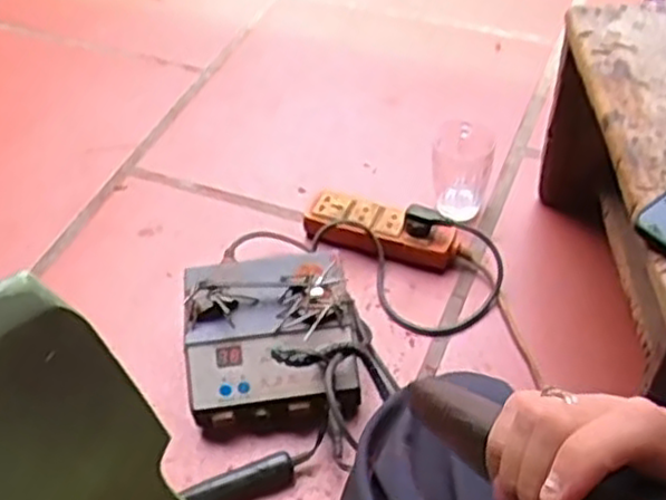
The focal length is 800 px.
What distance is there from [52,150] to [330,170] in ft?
1.250

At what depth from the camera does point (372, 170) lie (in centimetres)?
110.4

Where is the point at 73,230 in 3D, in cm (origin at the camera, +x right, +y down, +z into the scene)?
(-33.2, -2.5, 103.5)

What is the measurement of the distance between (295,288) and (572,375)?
316mm

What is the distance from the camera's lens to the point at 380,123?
3.712 feet

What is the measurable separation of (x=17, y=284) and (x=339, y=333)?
489 mm

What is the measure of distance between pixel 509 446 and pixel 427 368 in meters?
0.606

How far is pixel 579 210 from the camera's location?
39.92 inches

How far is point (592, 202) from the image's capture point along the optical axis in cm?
100.0

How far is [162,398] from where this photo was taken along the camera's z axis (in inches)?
34.55

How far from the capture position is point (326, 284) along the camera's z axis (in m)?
0.852

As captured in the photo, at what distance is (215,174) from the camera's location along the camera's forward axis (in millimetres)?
1104

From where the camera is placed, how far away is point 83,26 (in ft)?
4.409

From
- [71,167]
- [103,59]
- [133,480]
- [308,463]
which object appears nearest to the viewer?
[133,480]

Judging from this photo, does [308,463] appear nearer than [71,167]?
Yes

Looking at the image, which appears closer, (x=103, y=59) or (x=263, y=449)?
(x=263, y=449)

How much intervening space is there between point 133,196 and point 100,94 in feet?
0.656

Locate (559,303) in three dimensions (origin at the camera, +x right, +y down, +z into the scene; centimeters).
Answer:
(25.8, 6.0, 90.7)

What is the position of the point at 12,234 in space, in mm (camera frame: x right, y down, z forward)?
(-414, -19, 1049)

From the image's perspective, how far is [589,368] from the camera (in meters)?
0.863

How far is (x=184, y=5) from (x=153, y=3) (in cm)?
5.3

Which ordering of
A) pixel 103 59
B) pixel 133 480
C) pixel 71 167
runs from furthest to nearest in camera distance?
pixel 103 59 > pixel 71 167 > pixel 133 480
